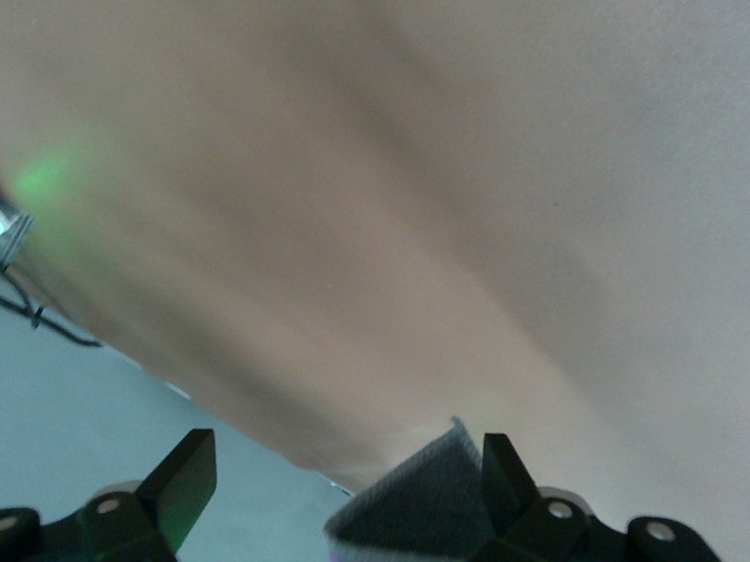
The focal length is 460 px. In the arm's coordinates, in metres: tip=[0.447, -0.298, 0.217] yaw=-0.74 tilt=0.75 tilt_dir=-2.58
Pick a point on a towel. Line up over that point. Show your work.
Towel: pixel (416, 505)
Spot straight below the gripper: (436, 150)
Gap right in the picture ≈ 0.025 m (measured parallel to the ground, though from here the point appears left of the landing spot)
Gap up in the picture ≈ -0.109 m
Picture right, in the arm's axes = (cos(yaw), sin(yaw)) = (cos(-0.74), sin(-0.74)) = (0.738, -0.674)
Picture up, in the arm's axes = (-sin(yaw), cos(yaw)) = (0.674, 0.738)
Move = gap right × picture right + gap up × picture up = 0.025 × (0.738, -0.674) + (-0.109) × (0.674, 0.738) = (-0.055, -0.097) m
New position = tip + move = (0.447, -0.298) + (-0.055, -0.097) = (0.392, -0.395) m
Distance to move = √((-0.055)² + (-0.097)²) = 0.112 m
Lined up before the move (within 0.02 m)? 0.112 ≥ 0.02, so no
